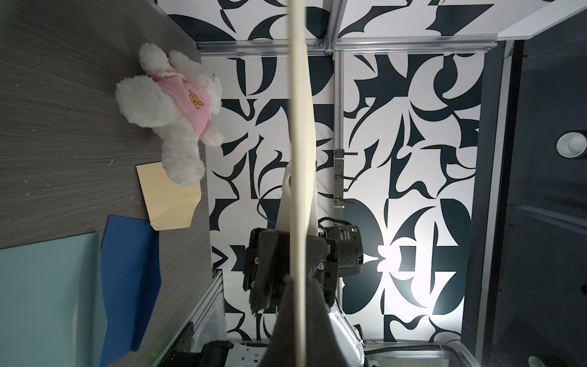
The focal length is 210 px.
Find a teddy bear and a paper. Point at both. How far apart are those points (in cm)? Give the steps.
Teddy bear: pixel (170, 100), depth ≈ 37.1 cm
Paper: pixel (131, 276), depth ≈ 38.0 cm
Difference across the image ≈ 31.2 cm
Depth difference = 38.0 − 37.1 = 0.9 cm
Straight-line distance = √(difference across the image² + depth difference²) = √(31.2² + 0.9²) = 31.2 cm
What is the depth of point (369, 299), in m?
0.78
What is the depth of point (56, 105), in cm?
27.0
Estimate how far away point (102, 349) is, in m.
0.33
